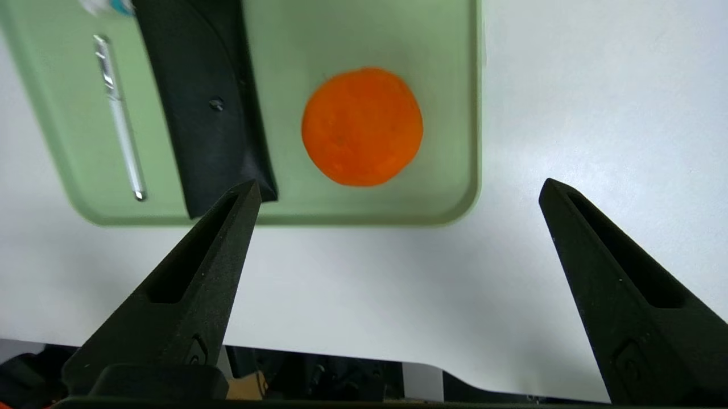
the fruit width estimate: 7.1 cm
